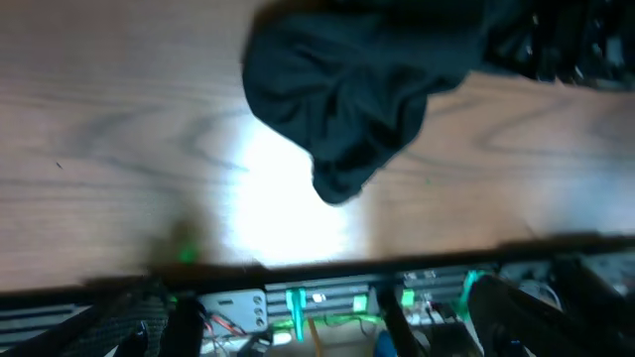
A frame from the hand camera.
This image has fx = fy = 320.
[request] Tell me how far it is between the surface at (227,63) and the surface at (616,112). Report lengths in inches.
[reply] 16.5
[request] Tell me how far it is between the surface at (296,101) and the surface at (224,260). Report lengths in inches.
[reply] 8.1
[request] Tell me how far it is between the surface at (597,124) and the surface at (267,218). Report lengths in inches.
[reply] 15.2
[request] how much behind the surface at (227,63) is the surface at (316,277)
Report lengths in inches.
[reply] 4.6
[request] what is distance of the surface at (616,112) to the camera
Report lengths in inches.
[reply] 14.0
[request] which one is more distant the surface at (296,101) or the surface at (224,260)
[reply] surface at (224,260)
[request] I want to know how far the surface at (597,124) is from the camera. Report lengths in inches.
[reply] 14.2
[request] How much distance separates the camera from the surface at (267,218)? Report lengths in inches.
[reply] 13.8
